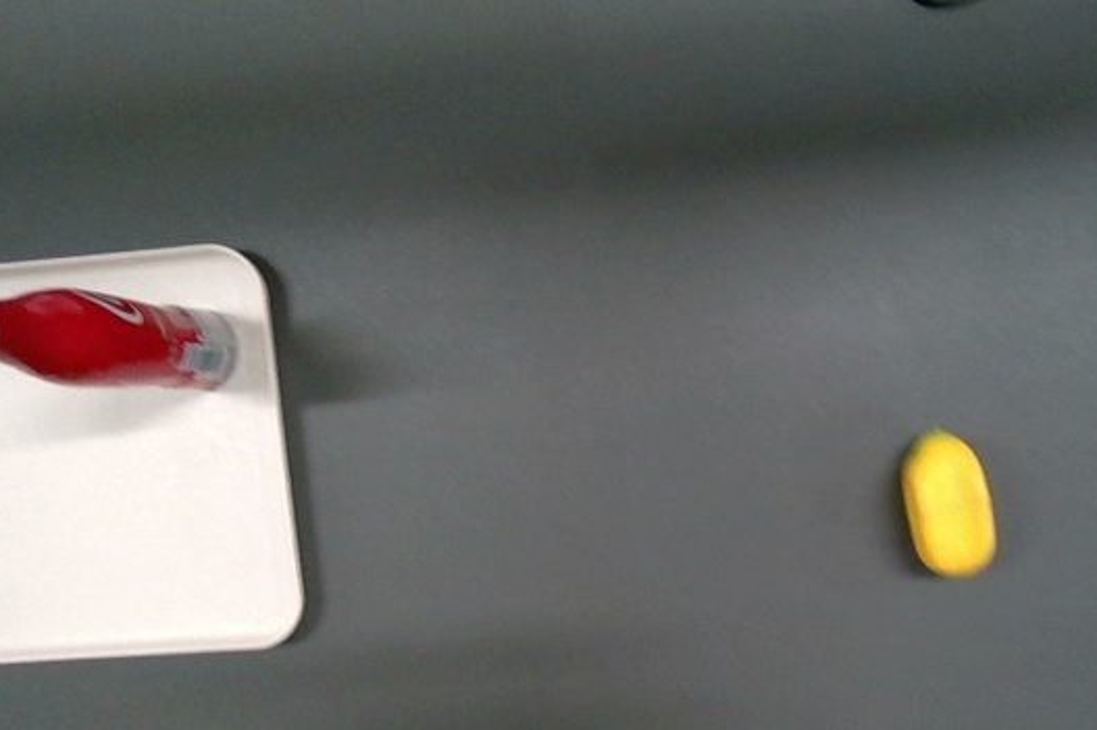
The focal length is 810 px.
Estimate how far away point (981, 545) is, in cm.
47.3
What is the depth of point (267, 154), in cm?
49.9
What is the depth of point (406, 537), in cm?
52.3
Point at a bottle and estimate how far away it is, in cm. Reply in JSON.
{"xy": [65, 335], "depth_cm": 39.0}
